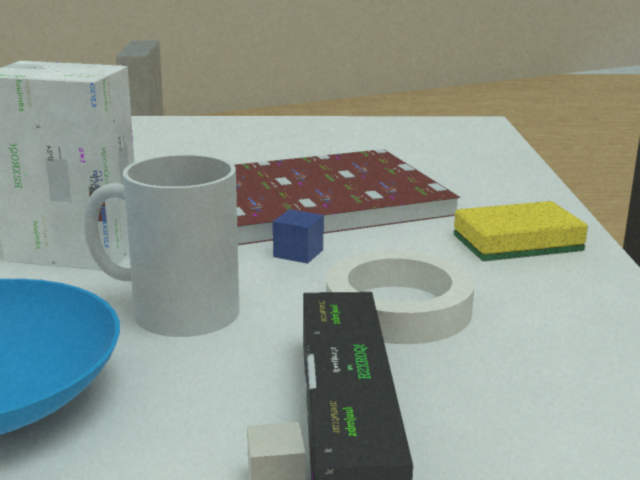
nearer the camera? the mug seen at (176, 242) or the box seen at (351, 392)
the box
Could you check if the spot at pixel (104, 194) is closer to the camera than 800 mm? Yes or no?
yes
Q: distance between the mug seen at (176, 242) and the book seen at (337, 193)?
about 279 mm
Looking at this photo, what's the depth of the spot at pixel (394, 252)?
about 685 mm
Is the book seen at (337, 193) less than 2000 mm away from where the picture was taken? Yes or no?
yes
Now determine: the spot at pixel (165, 370) or the spot at pixel (366, 282), which is farther from the camera?
the spot at pixel (366, 282)
The spot at pixel (506, 349) nearer to the lens than the spot at pixel (411, 219)? Yes or no?
yes
